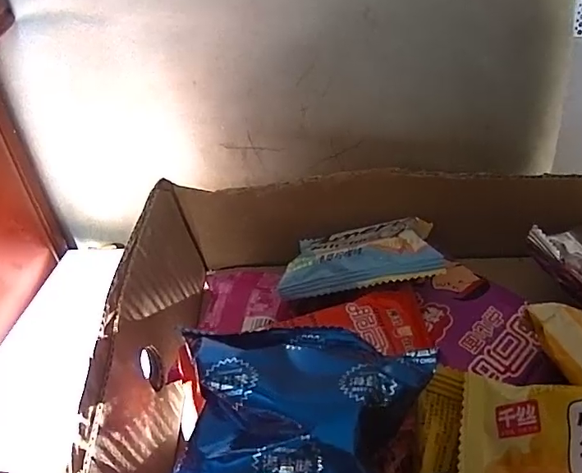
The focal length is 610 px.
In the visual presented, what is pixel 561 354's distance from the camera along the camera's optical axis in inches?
8.54

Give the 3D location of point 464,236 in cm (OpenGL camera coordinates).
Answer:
(9.3, 0.2, -31.9)

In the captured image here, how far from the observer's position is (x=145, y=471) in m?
0.22

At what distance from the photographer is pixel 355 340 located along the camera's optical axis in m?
0.20

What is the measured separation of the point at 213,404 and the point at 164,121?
194mm

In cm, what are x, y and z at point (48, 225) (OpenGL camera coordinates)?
(-16.3, 1.1, -39.3)

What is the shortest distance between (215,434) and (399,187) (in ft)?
0.56

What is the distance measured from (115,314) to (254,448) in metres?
0.09

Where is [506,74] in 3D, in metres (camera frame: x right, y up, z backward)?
(0.100, 0.078, -0.267)

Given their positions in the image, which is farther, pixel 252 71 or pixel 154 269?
pixel 252 71

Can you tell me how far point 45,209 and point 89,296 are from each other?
0.07 m

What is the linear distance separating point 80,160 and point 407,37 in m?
0.21

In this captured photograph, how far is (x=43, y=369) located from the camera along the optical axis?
1.055ft

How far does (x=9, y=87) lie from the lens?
0.34 meters

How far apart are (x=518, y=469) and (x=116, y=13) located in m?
0.28

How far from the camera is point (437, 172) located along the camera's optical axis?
0.30 m

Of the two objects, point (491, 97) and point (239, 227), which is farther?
point (239, 227)

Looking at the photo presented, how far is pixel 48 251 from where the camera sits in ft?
1.28

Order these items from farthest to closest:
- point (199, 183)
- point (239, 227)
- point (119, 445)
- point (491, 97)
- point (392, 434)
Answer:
1. point (199, 183)
2. point (239, 227)
3. point (491, 97)
4. point (119, 445)
5. point (392, 434)

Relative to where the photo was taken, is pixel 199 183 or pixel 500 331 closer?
pixel 500 331

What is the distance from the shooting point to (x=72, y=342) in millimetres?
335

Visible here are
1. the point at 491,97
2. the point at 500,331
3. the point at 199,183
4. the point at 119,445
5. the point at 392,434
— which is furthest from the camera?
the point at 199,183

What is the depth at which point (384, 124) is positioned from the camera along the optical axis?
30.0 centimetres
